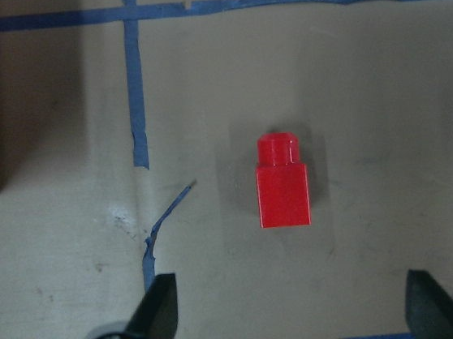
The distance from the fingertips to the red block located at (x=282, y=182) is 8cm.
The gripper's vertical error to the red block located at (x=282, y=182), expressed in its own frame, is 3cm up.
